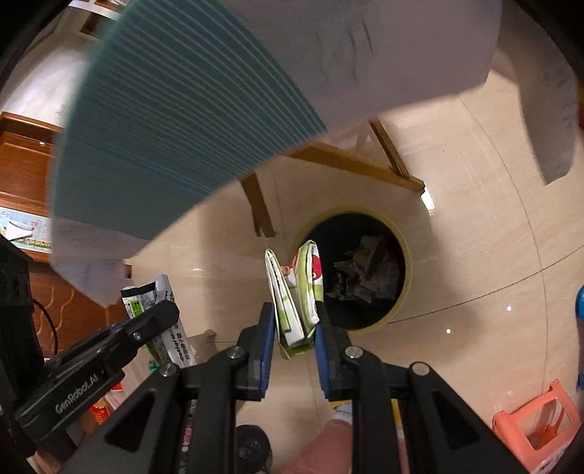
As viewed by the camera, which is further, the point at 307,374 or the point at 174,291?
the point at 174,291

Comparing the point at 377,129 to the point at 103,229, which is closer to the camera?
the point at 103,229

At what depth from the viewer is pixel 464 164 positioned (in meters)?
0.471

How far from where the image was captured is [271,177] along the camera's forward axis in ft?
2.697

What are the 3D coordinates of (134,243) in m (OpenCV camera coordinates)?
(-0.196, -0.009, 0.226)

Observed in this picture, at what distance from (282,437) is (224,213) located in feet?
3.202

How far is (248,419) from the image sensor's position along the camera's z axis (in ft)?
2.419

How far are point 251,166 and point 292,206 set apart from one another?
61.1cm

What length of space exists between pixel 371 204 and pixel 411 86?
551mm

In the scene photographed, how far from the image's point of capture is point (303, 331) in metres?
0.101

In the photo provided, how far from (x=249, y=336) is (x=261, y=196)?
0.430 metres

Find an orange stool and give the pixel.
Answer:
[537, 430]

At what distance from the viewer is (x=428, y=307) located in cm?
49.5

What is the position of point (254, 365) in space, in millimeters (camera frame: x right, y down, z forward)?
(-14, 42, 74)

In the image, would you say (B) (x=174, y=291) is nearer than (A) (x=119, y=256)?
No

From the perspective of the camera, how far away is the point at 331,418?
573mm

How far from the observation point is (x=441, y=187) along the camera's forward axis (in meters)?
0.509

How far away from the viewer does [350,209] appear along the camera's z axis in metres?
0.400
